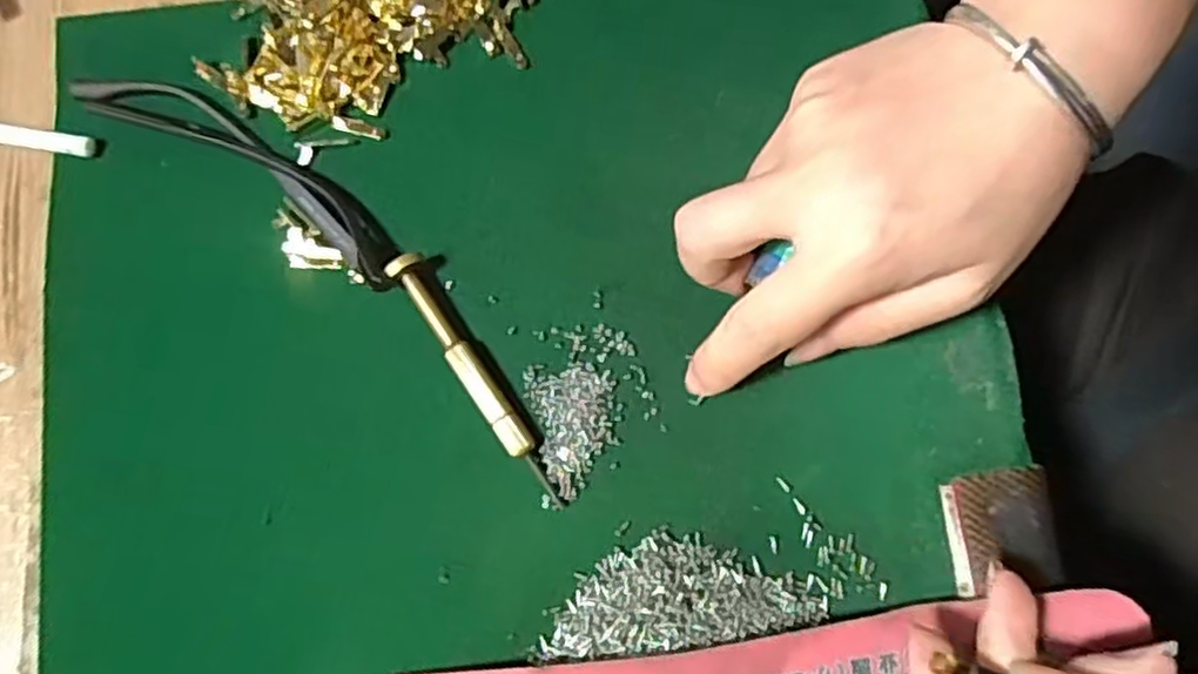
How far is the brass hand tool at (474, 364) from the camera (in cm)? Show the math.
Edges: (397, 256), (566, 504)
Real size across the line of sight: about 9.7 cm
Size in the image = sqrt((566 - 397)^2 + (504 - 256)^2) = 300 px
Focal length: about 820 px
Depth = focal length * real size / size in the image = 820 * 9.7 / 300 = 26.5 cm
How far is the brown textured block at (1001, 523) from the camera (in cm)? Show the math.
Edges: (1020, 466), (1041, 588)
Real size across the line of sight: about 3.9 cm
Size in the image = sqrt((1041 - 1020)^2 + (588 - 466)^2) = 124 px
Depth = focal length * real size / size in the image = 820 * 3.9 / 124 = 25.8 cm
